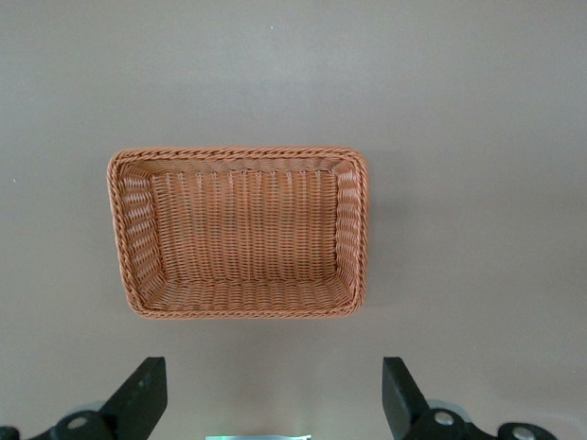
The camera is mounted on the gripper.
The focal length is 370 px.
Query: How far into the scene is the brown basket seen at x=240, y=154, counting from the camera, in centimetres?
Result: 47.6
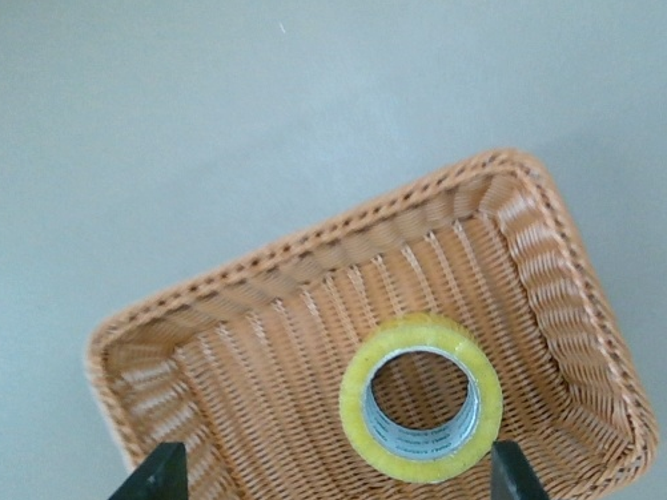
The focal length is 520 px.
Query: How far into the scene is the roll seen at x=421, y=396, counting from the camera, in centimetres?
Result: 39.9
